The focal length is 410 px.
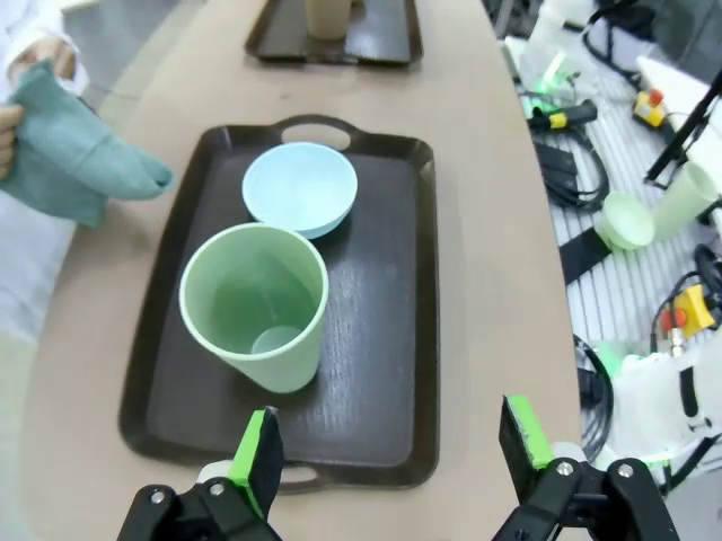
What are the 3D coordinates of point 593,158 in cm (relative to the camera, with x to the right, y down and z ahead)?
(48.8, -24.7, 73.5)

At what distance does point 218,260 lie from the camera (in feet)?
0.83

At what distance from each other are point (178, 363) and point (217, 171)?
23.8 cm

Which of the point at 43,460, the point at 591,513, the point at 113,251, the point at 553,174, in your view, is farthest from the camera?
the point at 553,174

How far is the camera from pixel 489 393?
373 millimetres

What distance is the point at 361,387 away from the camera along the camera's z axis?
365 mm

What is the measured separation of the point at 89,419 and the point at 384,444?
11.47 inches

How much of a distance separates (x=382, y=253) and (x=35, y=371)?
0.41m

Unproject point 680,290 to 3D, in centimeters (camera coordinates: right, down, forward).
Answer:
(58.3, 2.4, 58.3)

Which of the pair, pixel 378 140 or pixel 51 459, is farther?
pixel 378 140

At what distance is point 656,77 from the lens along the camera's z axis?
848 mm

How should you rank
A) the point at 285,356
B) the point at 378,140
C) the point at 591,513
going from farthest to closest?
1. the point at 378,140
2. the point at 285,356
3. the point at 591,513

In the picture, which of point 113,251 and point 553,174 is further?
point 553,174

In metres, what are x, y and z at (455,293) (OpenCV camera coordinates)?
(0.100, 0.017, 0.420)

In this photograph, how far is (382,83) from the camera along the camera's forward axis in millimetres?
567

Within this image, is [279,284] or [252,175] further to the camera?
[252,175]

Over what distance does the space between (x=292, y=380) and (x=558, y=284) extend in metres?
0.32

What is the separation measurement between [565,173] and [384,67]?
0.39 m

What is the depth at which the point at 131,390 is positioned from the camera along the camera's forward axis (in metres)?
0.33

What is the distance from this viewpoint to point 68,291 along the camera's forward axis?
15.28 inches

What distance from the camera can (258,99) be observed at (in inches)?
21.13

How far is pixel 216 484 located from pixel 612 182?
0.87 meters

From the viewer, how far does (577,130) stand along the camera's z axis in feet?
2.50
